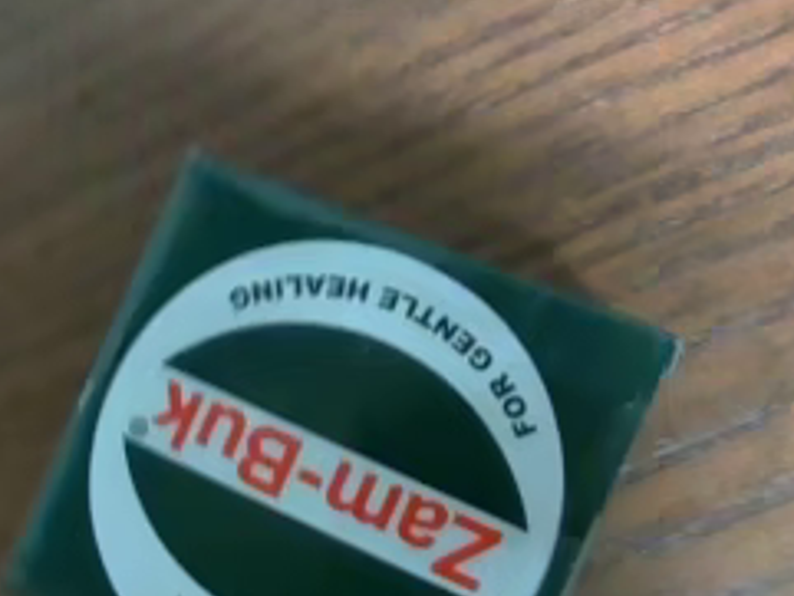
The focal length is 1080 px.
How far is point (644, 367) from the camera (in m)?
0.120
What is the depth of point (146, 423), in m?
0.130
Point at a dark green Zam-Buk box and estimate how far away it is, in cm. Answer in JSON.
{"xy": [357, 423], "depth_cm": 12.4}
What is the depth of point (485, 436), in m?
0.122
